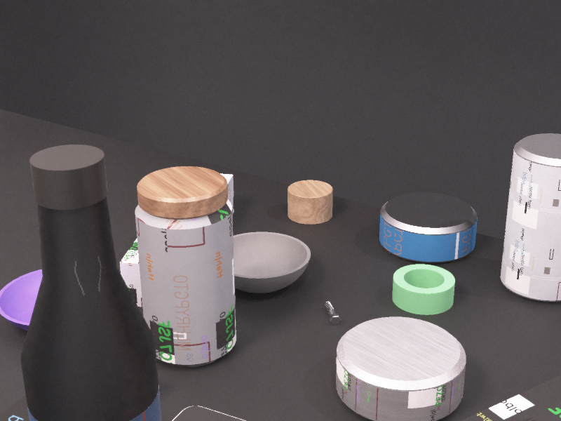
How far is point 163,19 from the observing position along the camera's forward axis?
1362mm

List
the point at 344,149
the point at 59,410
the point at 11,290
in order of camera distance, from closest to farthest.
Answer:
the point at 59,410, the point at 11,290, the point at 344,149

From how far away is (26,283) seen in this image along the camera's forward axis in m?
0.716

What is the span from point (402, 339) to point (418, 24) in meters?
0.615

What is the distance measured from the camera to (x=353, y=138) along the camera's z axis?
1235mm

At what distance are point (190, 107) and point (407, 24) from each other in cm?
40.5

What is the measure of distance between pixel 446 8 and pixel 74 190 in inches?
32.25

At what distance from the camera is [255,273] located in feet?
2.475

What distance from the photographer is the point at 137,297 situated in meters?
0.709

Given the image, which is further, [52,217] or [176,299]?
[176,299]

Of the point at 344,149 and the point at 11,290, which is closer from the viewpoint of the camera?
the point at 11,290

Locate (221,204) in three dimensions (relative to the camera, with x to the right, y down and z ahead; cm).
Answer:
(-3.9, -0.4, 59.8)

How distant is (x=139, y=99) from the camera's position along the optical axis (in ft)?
4.760

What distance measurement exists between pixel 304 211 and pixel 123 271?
0.687 ft

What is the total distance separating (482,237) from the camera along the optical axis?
822 mm

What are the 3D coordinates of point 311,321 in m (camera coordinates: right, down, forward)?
(0.024, 0.085, 0.692)

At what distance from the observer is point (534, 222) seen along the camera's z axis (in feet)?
2.253
